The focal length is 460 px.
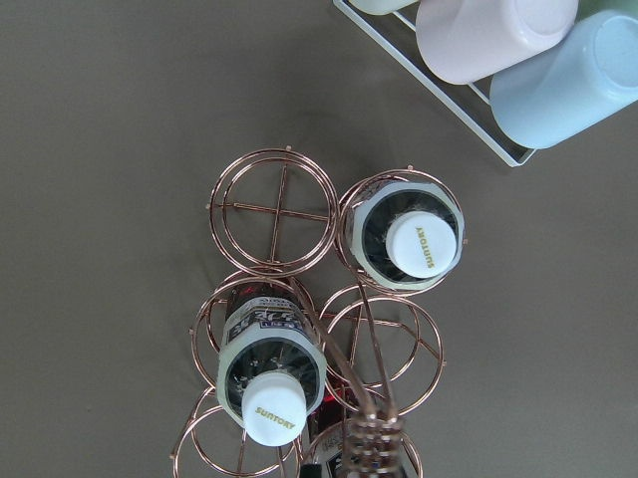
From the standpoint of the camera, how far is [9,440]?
41.7cm

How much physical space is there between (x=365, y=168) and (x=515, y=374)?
24.7 cm

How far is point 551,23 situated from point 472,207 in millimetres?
188

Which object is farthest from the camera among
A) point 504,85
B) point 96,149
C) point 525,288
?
point 525,288

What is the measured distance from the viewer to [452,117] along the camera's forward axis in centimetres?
43.0

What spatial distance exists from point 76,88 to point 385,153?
11.00 inches

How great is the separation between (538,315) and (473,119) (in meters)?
0.197

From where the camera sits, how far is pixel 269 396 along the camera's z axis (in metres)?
0.223

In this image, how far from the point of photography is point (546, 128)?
0.321 m

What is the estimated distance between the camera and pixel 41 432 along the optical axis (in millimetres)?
419

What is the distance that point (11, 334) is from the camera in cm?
41.3

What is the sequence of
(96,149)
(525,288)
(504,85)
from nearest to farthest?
(504,85)
(96,149)
(525,288)

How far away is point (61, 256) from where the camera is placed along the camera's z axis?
1.352ft

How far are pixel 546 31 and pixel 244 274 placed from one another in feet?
0.973

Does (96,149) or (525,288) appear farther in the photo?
(525,288)

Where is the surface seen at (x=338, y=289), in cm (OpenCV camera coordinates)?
(1.8, 4.4, 43.2)

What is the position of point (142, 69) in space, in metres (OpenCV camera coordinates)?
(-0.156, -0.152, 0.408)

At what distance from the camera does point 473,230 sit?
43.7 centimetres

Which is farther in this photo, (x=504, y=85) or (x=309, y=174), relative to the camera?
(x=309, y=174)

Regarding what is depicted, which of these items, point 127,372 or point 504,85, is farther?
point 127,372

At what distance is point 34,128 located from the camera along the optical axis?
40.4 centimetres

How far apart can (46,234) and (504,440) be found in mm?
470

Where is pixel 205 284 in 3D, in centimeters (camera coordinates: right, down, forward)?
(-10.4, 3.9, 42.3)
